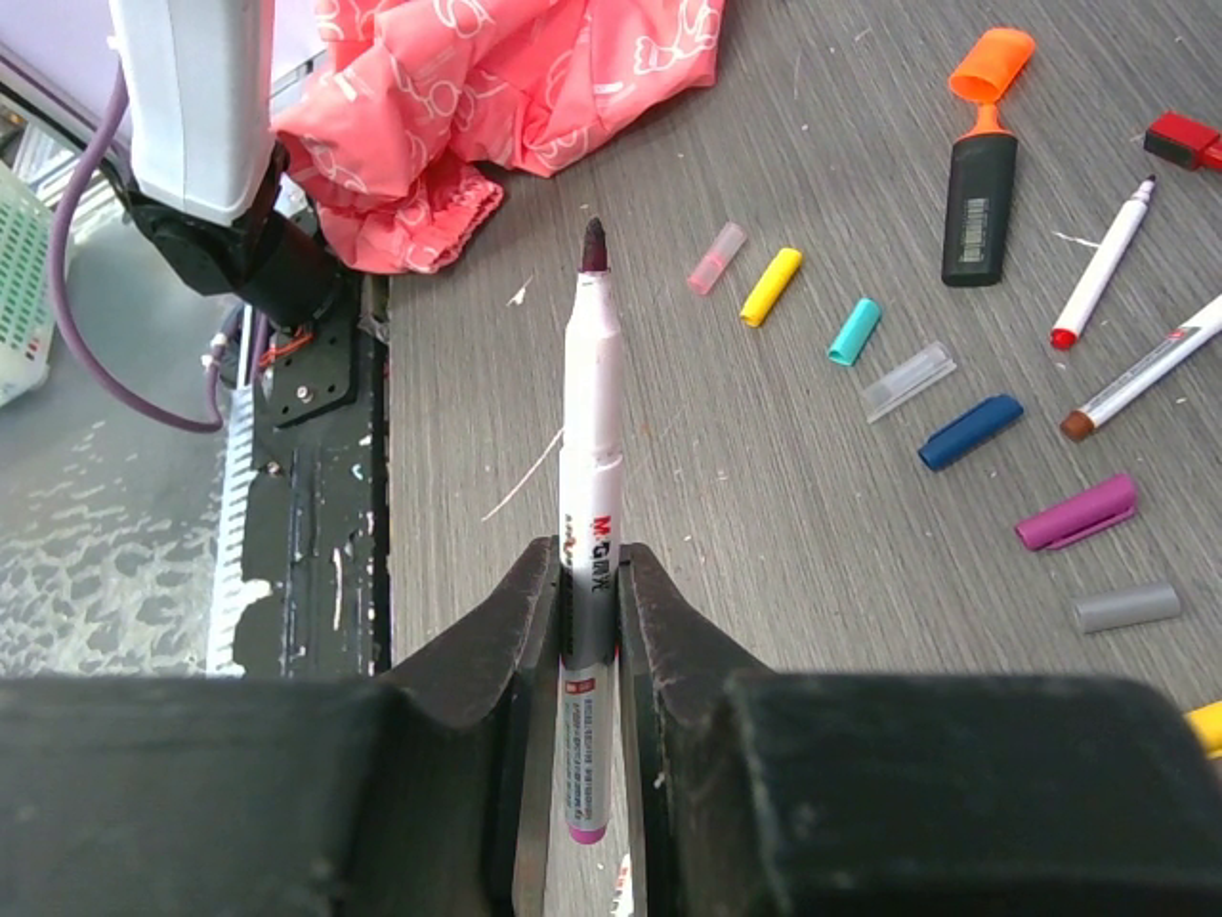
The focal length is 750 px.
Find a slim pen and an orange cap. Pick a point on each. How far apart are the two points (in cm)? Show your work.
Slim pen: at (1203, 325), depth: about 28.1 cm
Orange cap: at (1003, 52), depth: about 35.8 cm
Offset across the image: about 15.0 cm
Depth offset = 35.8 - 28.1 = 7.7 cm
Total distance = sqrt(offset across the image^2 + depth offset^2) = sqrt(15.0^2 + 7.7^2) = 16.9 cm
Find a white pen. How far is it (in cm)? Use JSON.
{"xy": [1096, 276], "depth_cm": 30.6}
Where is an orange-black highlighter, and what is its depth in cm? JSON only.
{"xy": [986, 151], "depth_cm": 33.9}
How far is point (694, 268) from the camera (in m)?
0.408
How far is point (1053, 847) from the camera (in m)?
0.030
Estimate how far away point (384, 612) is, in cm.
42.0
